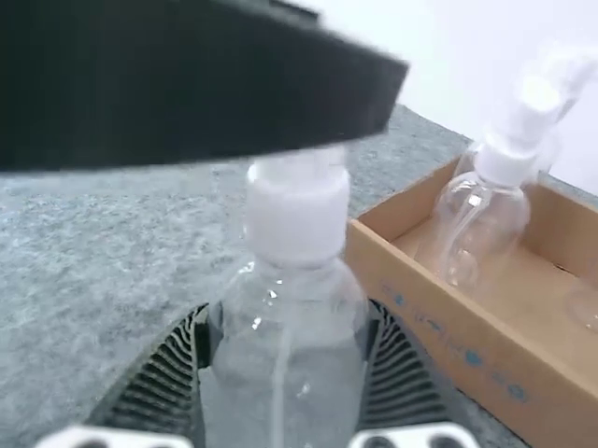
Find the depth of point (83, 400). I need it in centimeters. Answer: 21.5
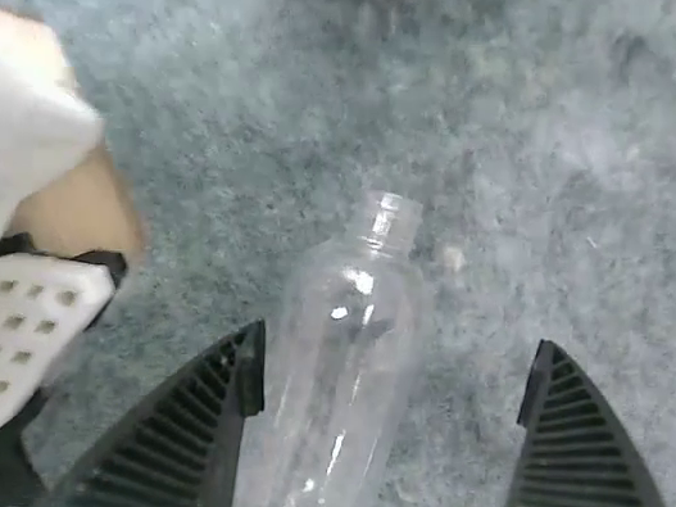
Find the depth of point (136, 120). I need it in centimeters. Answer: 17.7
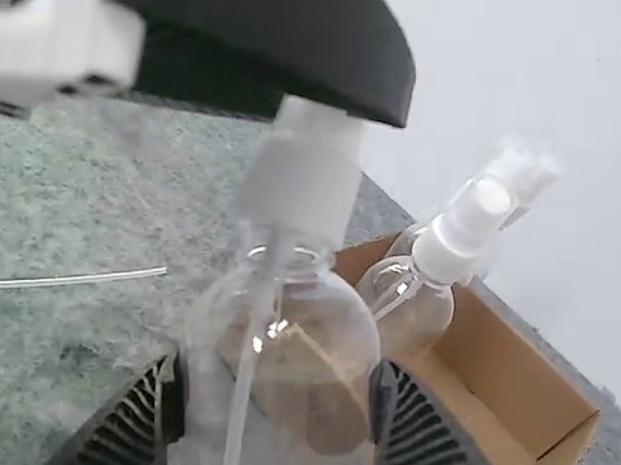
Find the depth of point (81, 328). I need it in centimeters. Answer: 26.1
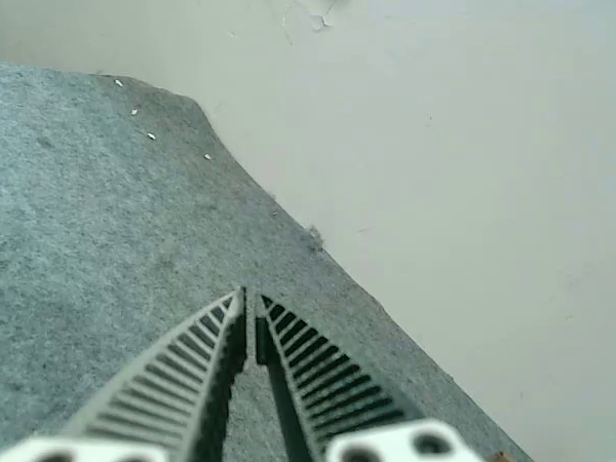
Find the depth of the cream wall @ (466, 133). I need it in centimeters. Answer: 45.8
